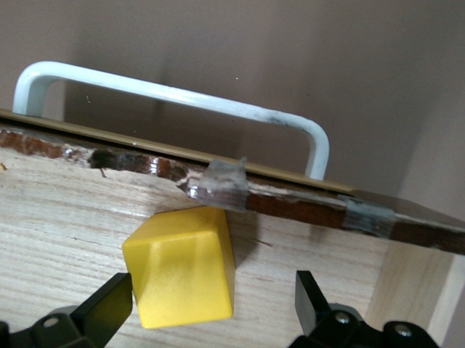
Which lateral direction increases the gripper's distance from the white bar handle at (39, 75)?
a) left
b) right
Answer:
b) right
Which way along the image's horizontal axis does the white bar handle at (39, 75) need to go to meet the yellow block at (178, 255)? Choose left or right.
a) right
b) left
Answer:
a) right
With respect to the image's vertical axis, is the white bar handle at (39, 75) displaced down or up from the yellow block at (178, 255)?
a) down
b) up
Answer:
b) up
